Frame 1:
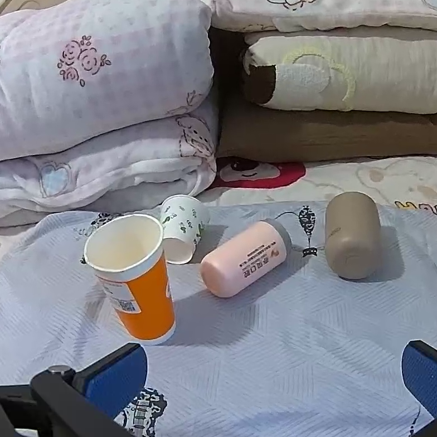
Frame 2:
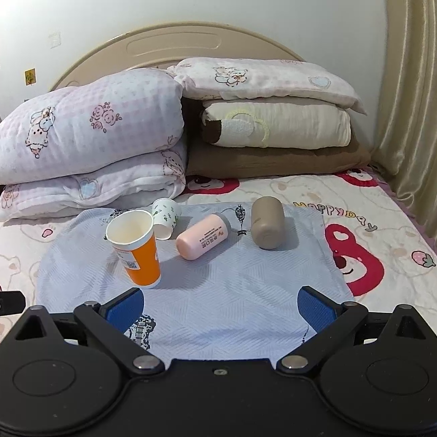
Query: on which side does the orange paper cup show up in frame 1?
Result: left
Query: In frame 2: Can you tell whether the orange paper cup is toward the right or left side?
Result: left
